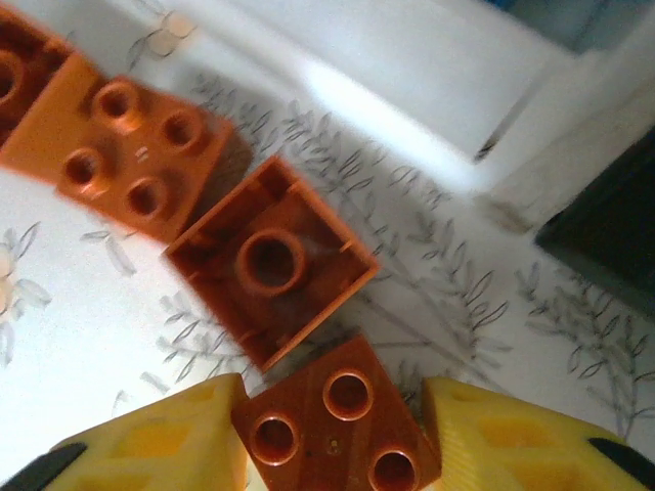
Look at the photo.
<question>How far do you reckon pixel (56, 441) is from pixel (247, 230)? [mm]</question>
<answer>They're about 75 mm apart.</answer>
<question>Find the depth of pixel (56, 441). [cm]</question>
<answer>Maybe 10.1 cm.</answer>
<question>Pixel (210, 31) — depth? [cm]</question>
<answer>The depth is 11.2 cm.</answer>
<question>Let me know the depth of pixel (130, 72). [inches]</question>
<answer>About 4.4 in.</answer>
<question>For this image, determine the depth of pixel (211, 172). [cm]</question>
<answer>8.8 cm from the camera.</answer>
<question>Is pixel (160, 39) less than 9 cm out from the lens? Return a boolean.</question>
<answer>false</answer>
